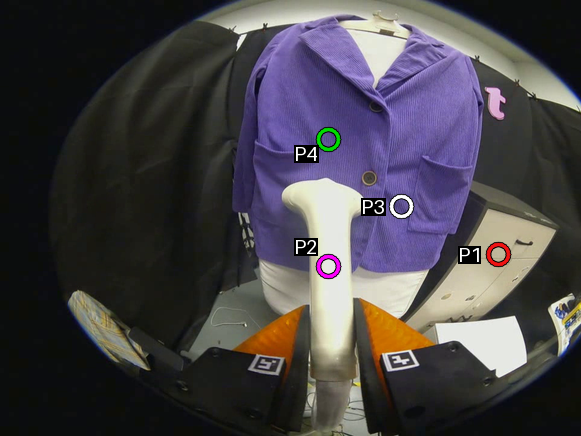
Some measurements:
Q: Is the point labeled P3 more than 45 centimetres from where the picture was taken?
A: nope
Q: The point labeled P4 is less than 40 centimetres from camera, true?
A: yep
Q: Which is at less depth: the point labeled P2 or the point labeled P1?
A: That's the point labeled P2.
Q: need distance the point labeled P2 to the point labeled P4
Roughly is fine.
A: ~22 centimetres
